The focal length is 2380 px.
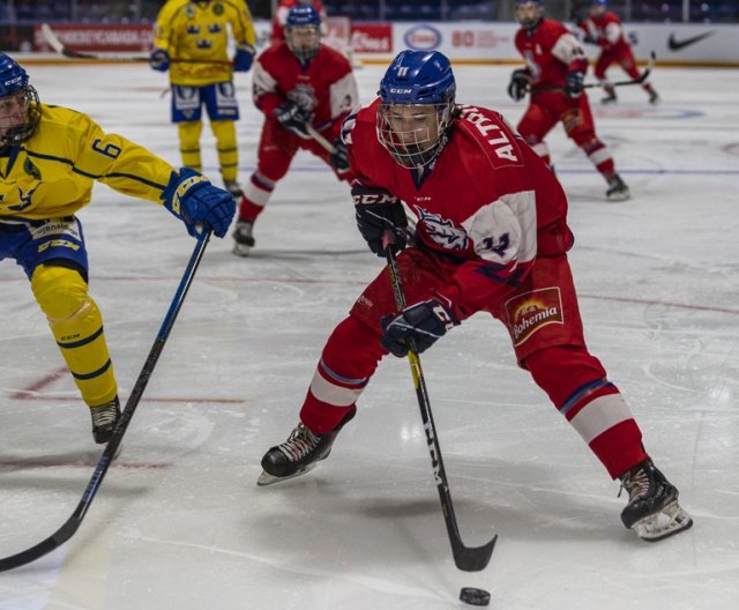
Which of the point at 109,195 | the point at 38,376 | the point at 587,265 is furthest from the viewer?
the point at 109,195

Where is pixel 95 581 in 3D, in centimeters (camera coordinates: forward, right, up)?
(431, -50, -50)

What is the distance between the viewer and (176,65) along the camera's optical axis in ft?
43.7

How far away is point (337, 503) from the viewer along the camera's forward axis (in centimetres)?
505

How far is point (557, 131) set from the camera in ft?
60.1

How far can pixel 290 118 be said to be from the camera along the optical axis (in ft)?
32.5

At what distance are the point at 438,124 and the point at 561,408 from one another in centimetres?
60

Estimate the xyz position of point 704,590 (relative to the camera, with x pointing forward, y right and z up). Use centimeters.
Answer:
(423, 60, -51)

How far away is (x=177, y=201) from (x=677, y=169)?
9.44 meters

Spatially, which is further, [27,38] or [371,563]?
[27,38]

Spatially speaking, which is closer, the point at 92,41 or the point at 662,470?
the point at 662,470

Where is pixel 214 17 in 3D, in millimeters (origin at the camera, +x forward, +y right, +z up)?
(13416, -876, 1619)

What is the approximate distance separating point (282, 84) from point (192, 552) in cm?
579

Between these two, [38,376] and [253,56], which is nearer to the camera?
[38,376]

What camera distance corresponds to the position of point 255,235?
11.1 meters

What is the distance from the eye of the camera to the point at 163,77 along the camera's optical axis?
28208 millimetres

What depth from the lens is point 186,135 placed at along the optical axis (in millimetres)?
13008

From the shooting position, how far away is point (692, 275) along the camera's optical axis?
924 centimetres

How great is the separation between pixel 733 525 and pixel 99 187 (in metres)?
9.25

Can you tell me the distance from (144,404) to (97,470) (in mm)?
1592

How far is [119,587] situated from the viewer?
14.0 feet

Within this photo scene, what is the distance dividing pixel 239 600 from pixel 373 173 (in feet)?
4.10

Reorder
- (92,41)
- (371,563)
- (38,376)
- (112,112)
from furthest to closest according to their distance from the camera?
(92,41) > (112,112) > (38,376) > (371,563)
